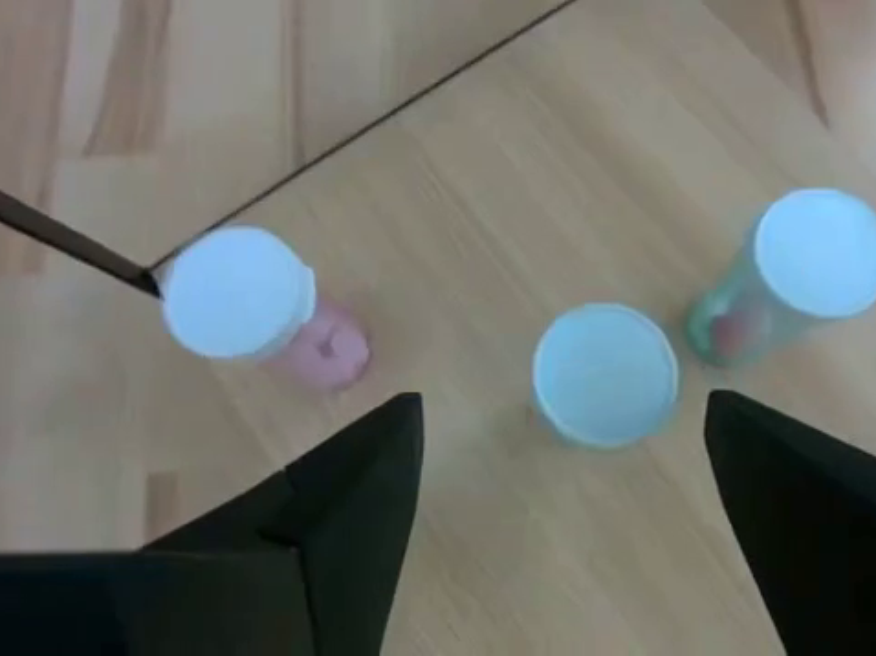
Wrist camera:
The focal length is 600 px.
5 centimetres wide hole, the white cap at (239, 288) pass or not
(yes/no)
Yes.
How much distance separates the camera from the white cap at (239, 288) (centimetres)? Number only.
11.1
